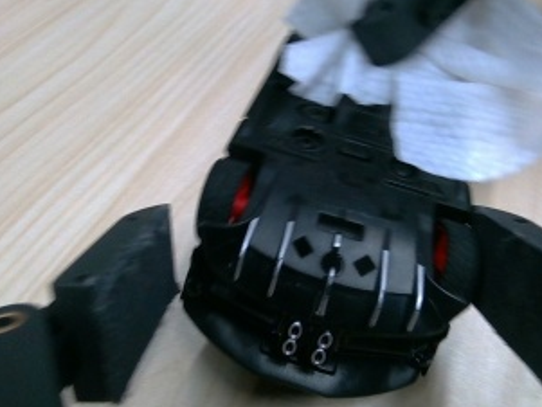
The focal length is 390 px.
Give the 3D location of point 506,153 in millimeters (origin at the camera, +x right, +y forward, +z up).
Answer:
(65, 104, 14)

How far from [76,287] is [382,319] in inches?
2.07

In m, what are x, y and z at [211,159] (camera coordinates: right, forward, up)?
(-0.024, 0.157, 0.018)

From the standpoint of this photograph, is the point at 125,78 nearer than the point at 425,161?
No

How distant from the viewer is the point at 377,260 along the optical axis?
2.93 inches

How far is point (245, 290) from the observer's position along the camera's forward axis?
76 millimetres

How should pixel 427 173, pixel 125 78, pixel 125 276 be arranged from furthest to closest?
pixel 125 78, pixel 427 173, pixel 125 276

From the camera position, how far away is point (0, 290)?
0.13 metres

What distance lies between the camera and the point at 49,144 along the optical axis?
6.50 inches

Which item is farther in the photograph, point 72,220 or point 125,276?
point 72,220

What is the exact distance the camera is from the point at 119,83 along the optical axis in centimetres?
18.7

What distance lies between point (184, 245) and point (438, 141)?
8.2cm

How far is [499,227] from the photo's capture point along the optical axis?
0.253 feet

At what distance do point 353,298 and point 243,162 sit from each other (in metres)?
0.04

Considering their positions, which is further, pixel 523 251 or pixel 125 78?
pixel 125 78

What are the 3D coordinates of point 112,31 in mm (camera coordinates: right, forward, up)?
(-86, 214, 94)

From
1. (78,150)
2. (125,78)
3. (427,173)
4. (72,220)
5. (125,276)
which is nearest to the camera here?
(125,276)

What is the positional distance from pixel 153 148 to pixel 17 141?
6.0 cm

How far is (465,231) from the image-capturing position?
0.273ft

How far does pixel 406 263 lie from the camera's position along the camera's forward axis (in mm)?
75

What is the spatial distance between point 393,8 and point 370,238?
0.07 metres

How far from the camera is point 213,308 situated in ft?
0.27

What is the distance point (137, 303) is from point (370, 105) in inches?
3.24
